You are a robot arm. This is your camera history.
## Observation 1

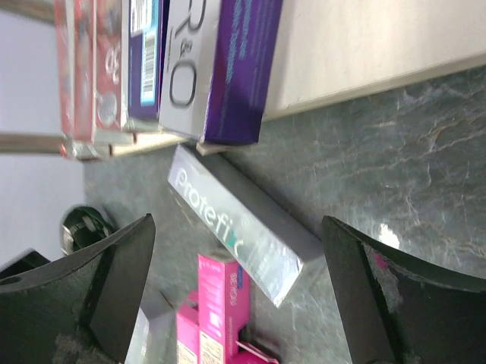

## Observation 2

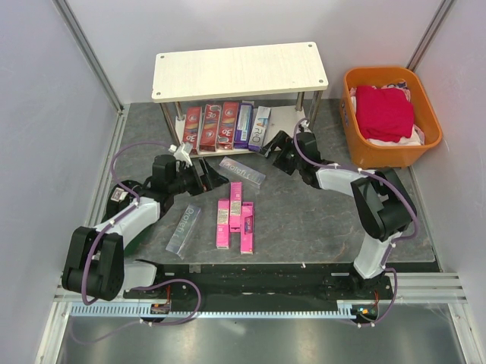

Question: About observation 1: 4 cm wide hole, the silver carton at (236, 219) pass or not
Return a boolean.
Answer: False

